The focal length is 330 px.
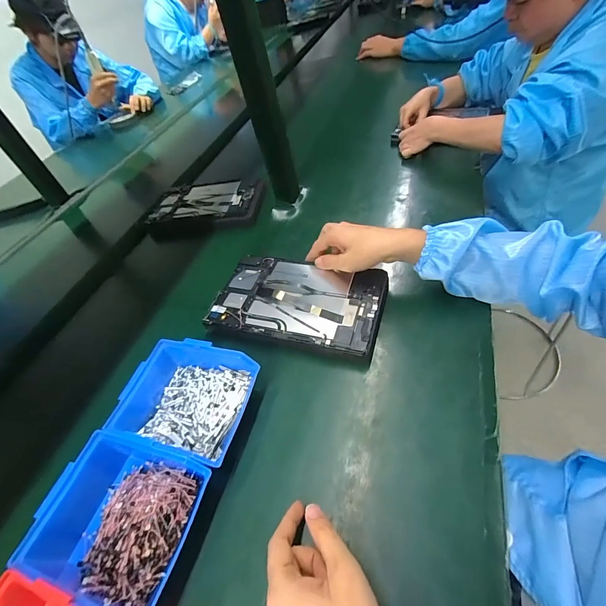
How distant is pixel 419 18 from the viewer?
5.247 feet

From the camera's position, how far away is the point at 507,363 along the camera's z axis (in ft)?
3.599

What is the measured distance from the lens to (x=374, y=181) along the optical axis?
68.5cm

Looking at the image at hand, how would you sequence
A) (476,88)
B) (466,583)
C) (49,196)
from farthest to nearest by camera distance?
(49,196)
(476,88)
(466,583)

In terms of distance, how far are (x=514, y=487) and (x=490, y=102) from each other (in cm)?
83.9

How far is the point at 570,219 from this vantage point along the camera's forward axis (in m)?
0.717

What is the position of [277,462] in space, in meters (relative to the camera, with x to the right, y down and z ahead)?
(-0.029, 0.178, 0.371)

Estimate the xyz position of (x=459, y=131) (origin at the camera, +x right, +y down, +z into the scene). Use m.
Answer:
(0.294, -0.324, 0.624)

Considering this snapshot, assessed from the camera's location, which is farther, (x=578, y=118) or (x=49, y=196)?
(x=49, y=196)

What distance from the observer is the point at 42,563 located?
307 millimetres

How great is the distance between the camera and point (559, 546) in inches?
13.90

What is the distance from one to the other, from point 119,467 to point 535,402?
3.903 ft

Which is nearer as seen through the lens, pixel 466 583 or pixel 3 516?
pixel 466 583

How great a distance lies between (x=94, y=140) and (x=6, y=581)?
4.995 ft

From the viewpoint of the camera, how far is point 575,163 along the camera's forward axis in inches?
25.67

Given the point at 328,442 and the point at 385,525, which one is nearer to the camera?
the point at 385,525

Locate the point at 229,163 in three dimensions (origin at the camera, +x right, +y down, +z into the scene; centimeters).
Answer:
(-28.3, -53.6, 127.4)

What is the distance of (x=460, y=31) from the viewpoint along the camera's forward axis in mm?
1019

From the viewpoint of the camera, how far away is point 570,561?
33.9 cm

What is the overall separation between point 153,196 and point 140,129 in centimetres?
27.7

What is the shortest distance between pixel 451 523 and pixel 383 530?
62mm

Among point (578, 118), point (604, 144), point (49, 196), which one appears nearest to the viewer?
point (578, 118)

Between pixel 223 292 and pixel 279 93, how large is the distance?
4.278ft
